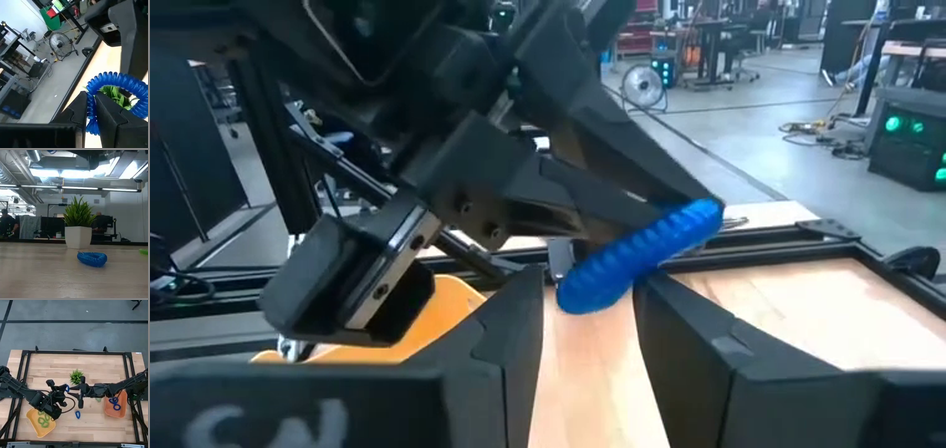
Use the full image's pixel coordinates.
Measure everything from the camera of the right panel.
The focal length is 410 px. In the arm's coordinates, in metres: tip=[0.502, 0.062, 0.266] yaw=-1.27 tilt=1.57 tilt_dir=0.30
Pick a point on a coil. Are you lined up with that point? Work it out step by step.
Coil: pixel (639, 253)
Where the gripper would land if lowered vertically: (587, 293)
Gap right in the image ≈ 0.012 m
Gap up in the image ≈ -0.005 m (as if seen from straight overhead; perspective puts the point's pixel above the landing spot)
Image right, in the arm's axes = (cos(yaw), sin(yaw)) = (cos(-1.27), sin(-1.27)) = (0.296, -0.955)
Image up, in the arm's axes = (-sin(yaw), cos(yaw)) = (0.955, 0.296)
Move = gap right × image right + gap up × image up = 0.012 × (0.296, -0.955) + (-0.005) × (0.955, 0.296) = (-0.001, -0.013) m
Goal = tip + move = (0.502, 0.062) + (-0.001, -0.013) = (0.501, 0.049) m
Distance to move = √((-0.001)² + (-0.013)²) = 0.013 m
Lined up (within 0.02 m)? 0.013 < 0.02, so yes
